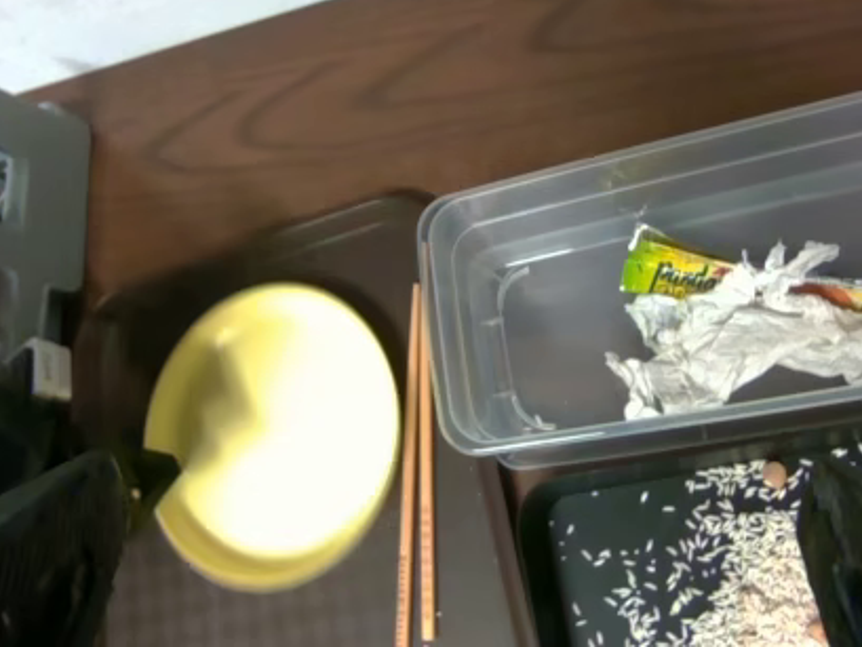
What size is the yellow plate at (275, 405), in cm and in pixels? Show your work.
Real span ≈ 19.1 cm
Opposite edges: (271, 285), (271, 589)
Span in pixels = 589 − 285 = 304 px
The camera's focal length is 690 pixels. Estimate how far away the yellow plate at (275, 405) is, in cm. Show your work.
Depth = focal length × real span ÷ span in pixels = 690 × 19.1 ÷ 304 = 43.4 cm
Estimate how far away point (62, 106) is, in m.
0.619
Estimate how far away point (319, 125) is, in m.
0.525
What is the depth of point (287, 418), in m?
0.452
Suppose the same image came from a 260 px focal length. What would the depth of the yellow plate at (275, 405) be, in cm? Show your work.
Depth = focal length × real span ÷ span in pixels = 260 × 19.1 ÷ 304 = 16.3 cm
